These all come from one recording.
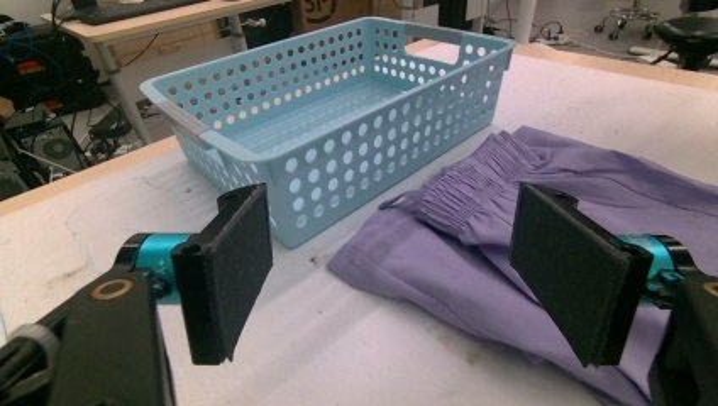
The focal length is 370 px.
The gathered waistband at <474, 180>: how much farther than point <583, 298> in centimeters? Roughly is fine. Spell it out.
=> twenty centimetres
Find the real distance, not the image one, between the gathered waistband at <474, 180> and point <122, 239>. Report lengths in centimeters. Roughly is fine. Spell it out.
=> twenty-seven centimetres
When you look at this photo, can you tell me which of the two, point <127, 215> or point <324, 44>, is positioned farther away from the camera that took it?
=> point <324, 44>
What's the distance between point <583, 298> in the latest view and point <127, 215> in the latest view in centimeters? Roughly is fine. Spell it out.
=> thirty-four centimetres
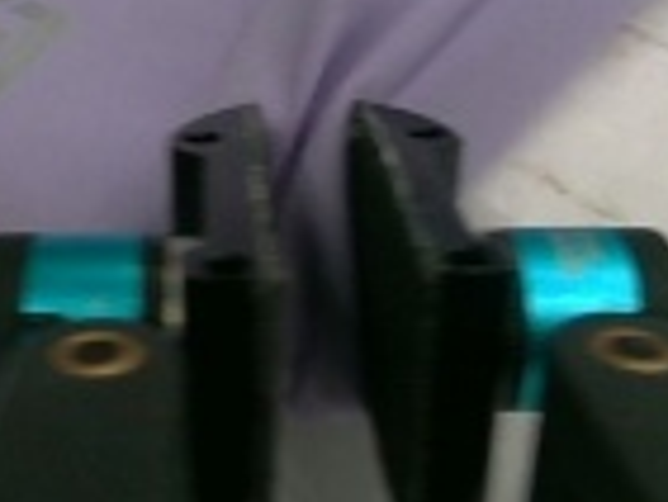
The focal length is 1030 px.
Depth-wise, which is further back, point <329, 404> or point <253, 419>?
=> point <329, 404>
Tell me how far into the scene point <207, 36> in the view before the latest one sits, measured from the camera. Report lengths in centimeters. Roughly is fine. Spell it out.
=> one hundred ninety-three centimetres
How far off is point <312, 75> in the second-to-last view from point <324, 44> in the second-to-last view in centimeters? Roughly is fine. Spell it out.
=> four centimetres
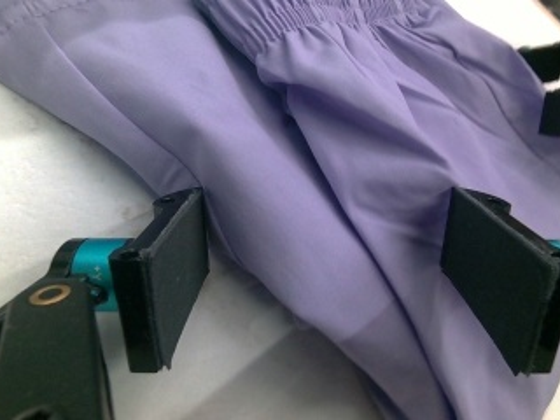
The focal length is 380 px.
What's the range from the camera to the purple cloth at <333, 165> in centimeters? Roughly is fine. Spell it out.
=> ten centimetres
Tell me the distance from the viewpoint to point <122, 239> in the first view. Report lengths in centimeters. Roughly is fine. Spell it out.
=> twenty-eight centimetres
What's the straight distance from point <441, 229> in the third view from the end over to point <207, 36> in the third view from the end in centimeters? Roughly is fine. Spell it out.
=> two hundred nine centimetres
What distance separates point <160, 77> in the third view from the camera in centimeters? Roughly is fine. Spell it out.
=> ten centimetres
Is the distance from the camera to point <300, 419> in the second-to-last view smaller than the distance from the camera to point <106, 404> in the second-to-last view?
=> nope
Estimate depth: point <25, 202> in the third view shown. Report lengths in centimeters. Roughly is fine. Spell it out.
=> ten centimetres
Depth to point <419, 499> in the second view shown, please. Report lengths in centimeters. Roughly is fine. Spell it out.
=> eight centimetres
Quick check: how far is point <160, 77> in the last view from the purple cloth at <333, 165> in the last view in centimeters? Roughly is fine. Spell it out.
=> five centimetres
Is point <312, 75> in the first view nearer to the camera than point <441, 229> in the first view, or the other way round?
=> point <441, 229> in the first view
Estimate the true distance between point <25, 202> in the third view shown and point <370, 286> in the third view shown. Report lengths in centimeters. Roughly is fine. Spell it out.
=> nine centimetres
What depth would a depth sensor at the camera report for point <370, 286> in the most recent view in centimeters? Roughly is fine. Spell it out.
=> nine centimetres
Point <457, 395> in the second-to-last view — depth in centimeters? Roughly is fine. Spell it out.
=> eight centimetres
